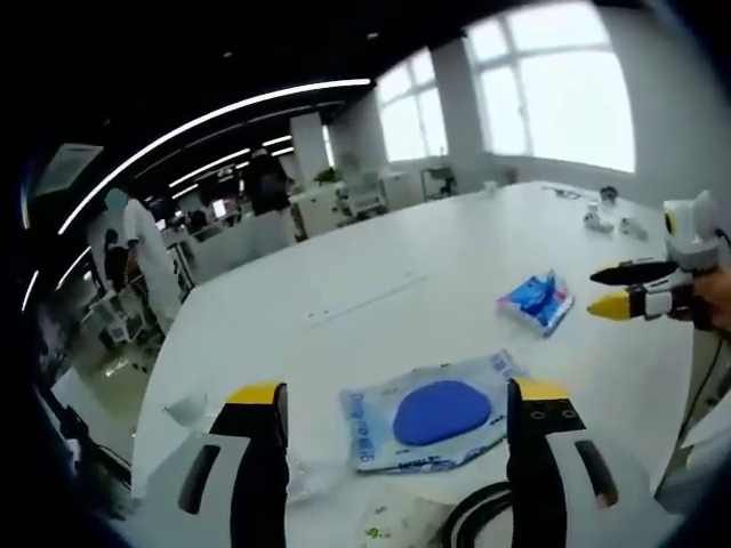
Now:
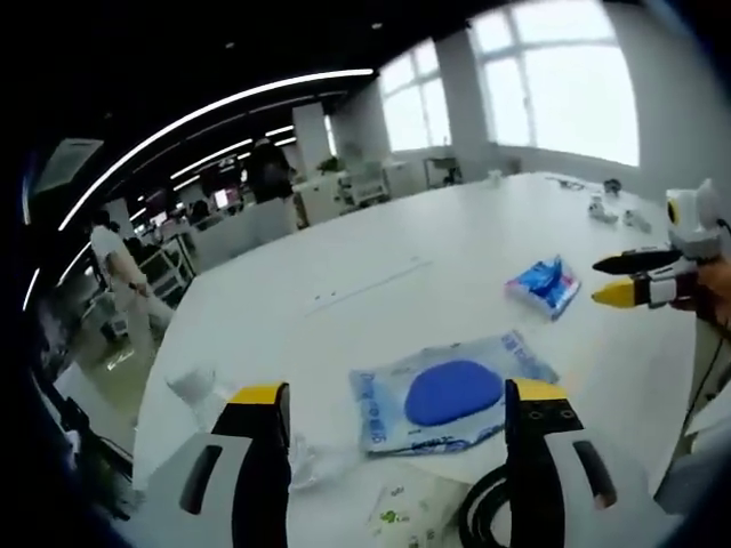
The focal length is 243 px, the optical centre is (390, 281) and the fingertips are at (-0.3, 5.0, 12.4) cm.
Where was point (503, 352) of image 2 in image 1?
[491, 372]
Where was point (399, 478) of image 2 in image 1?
[383, 497]
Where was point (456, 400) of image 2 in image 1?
[444, 420]
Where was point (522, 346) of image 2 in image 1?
[511, 366]
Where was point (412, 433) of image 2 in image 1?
[400, 452]
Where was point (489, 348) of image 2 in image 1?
[478, 369]
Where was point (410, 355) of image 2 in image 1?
[400, 375]
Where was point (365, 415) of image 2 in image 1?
[354, 434]
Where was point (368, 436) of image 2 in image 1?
[356, 455]
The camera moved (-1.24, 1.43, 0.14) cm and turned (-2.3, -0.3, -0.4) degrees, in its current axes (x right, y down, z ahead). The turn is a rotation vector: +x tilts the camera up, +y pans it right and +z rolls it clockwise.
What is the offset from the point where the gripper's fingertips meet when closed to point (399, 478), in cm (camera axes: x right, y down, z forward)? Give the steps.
In image 1: (383, 497)
Lens distortion: too large to triangulate
Depth ≈ 17.3 cm
Right of the camera ≈ 0.8 cm
Down from the camera ≈ 18.6 cm
From the fingertips = (right, down, depth) - fingertips = (0.8, 18.6, 17.3) - (-0.3, 5.0, 12.4) = (1.1, 13.6, 4.9) cm
Would closing now pinch that exact spot? no
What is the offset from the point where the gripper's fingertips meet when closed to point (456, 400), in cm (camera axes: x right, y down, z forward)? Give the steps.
In image 1: (444, 420)
Lens distortion: noticeable, but triangulation still works here
Without the rotation = (444, 420) rotated by (2.3, 0.3, 0.4) degrees = (443, 408)
Disparity in x = 443 - 456 = -13 px
Pixels from centre = 443 - 390 = 53 px
Depth = (focal length · move right - pixels from centre · move ahead) / disparity = (243 · (-1.24) - 53 · 0.14) / (-13) = (-301.32 - 7.42) / (-13) = -308.74 / (-13) = 23.7 cm
Right of the camera ≈ 7.2 cm
Down from the camera ≈ 13.0 cm
From the fingertips = (right, down, depth) - fingertips = (7.2, 13.0, 23.7) - (-0.3, 5.0, 12.4) = (7.5, 8.0, 11.3) cm
Would closing now pinch that exact spot? no
